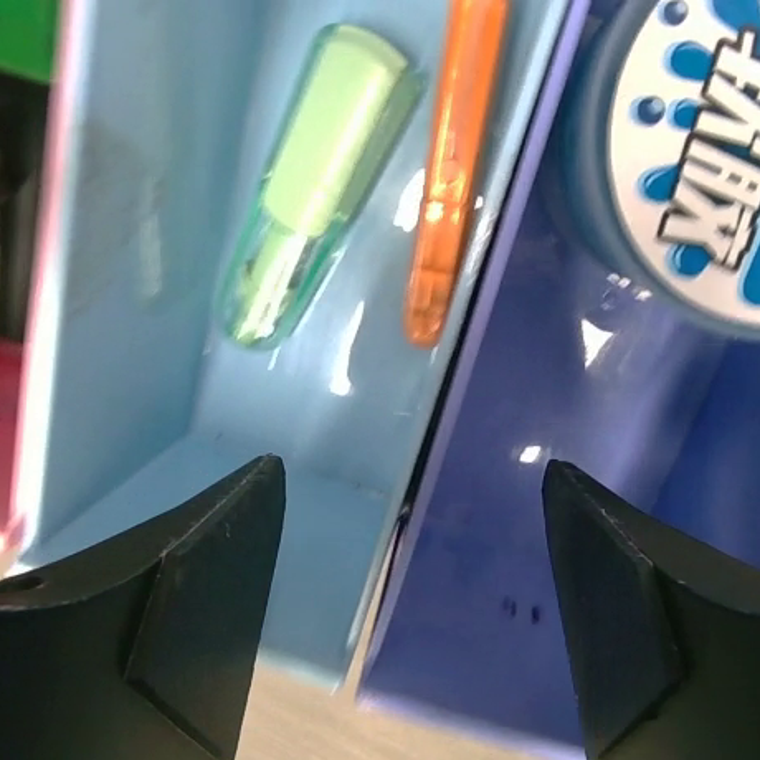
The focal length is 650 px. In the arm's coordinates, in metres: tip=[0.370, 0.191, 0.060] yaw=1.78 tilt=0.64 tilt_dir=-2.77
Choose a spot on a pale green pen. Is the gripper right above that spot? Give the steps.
Pale green pen: at (359, 86)
Going straight down, the gripper lands at: (430, 420)
Offset right in the image: about -0.015 m
Offset up in the image: about 0.087 m
Image right, in the arm's axes = (cos(yaw), sin(yaw)) = (cos(1.78), sin(1.78)) = (-0.208, 0.978)
Image up, in the arm's axes = (-sin(yaw), cos(yaw)) = (-0.978, -0.208)
Move = offset right * image right + offset up * image up = -0.015 * (-0.208, 0.978) + 0.087 * (-0.978, -0.208) = (-0.082, -0.033) m
Goal = tip + move = (0.370, 0.191) + (-0.082, -0.033) = (0.288, 0.158) m
Distance to move = sqrt((-0.082)^2 + (-0.033)^2) = 0.088 m
Lined up (within 0.02 m)? 0.088 >= 0.02, so no
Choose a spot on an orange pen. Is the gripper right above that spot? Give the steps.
Orange pen: at (470, 65)
Going straight down, the gripper lands at: (430, 420)
Offset right in the image: about 0.012 m
Offset up in the image: about 0.089 m
Image right, in the arm's axes = (cos(yaw), sin(yaw)) = (cos(1.78), sin(1.78)) = (-0.208, 0.978)
Image up, in the arm's axes = (-sin(yaw), cos(yaw)) = (-0.978, -0.208)
Move = offset right * image right + offset up * image up = 0.012 * (-0.208, 0.978) + 0.089 * (-0.978, -0.208) = (-0.090, -0.007) m
Goal = tip + move = (0.370, 0.191) + (-0.090, -0.007) = (0.280, 0.184) m
Distance to move = sqrt((-0.090)^2 + (-0.007)^2) = 0.090 m
Lined up (within 0.02 m)? 0.090 >= 0.02, so no
